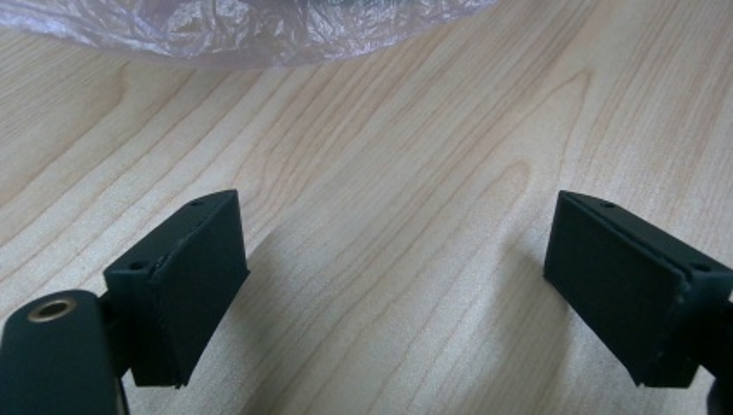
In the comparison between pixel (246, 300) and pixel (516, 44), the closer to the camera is pixel (246, 300).
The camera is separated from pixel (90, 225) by 0.107 meters.
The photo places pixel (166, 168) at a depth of 0.115 meters.
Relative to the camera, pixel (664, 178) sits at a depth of 0.114 meters.
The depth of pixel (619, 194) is 0.112 meters.
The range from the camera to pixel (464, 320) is 0.096 meters.
